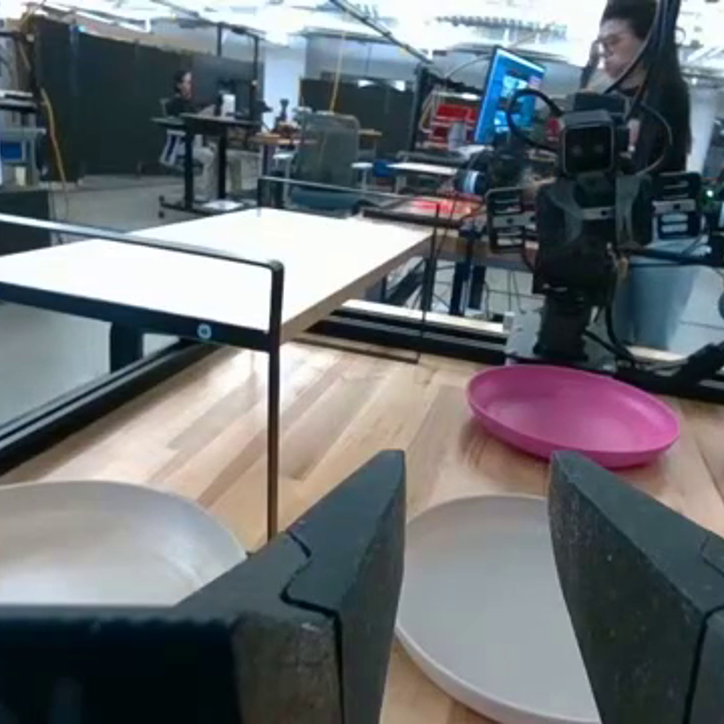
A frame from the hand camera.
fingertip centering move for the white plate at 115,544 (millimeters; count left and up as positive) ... +191, -169
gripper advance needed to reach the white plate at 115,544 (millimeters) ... 220
